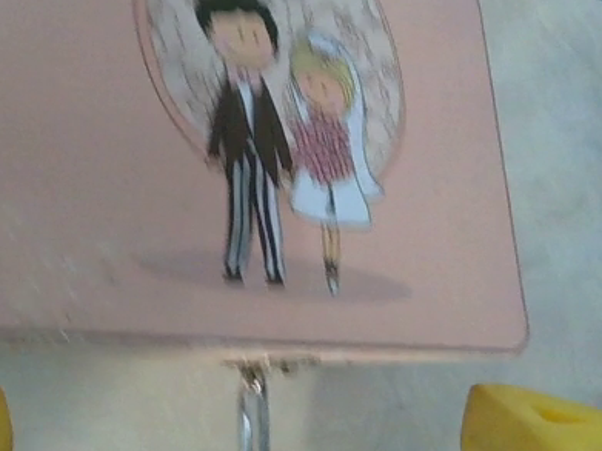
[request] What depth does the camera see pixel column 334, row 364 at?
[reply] 304 mm
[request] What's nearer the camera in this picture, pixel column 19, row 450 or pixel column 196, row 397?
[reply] Pixel column 19, row 450
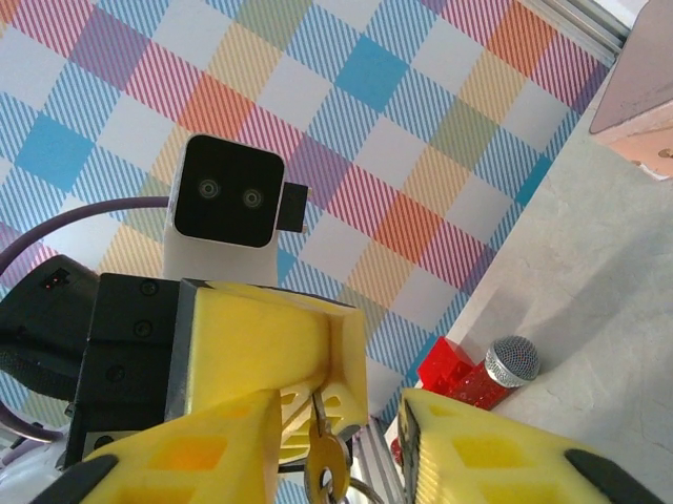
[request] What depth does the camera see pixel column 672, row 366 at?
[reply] 300 mm
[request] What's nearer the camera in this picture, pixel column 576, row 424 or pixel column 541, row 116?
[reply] Pixel column 576, row 424
